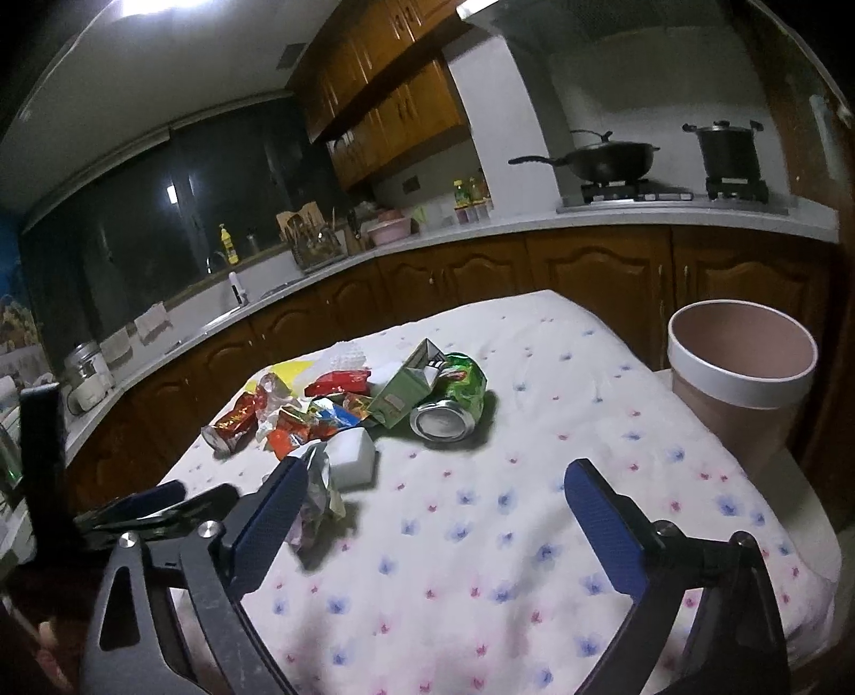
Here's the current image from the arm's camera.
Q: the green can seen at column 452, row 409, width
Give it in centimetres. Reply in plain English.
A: The span of the green can seen at column 452, row 409 from edge to edge is 5 centimetres.
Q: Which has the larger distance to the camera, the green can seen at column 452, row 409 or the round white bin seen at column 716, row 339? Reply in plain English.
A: Of the green can seen at column 452, row 409 and the round white bin seen at column 716, row 339, the one farther from the camera is the round white bin.
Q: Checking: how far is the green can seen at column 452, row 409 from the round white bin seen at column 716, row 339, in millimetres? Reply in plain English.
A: A straight line from the green can seen at column 452, row 409 to the round white bin seen at column 716, row 339 would be 380 millimetres long.
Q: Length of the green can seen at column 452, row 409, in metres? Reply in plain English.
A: The actual length of the green can seen at column 452, row 409 is close to 0.08 metres.
